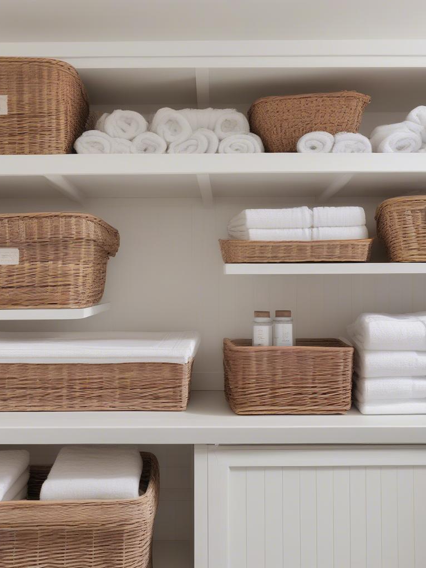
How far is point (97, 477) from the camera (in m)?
1.310
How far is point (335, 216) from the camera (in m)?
1.469
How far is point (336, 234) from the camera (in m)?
1.465
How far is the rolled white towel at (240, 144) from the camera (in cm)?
150.6
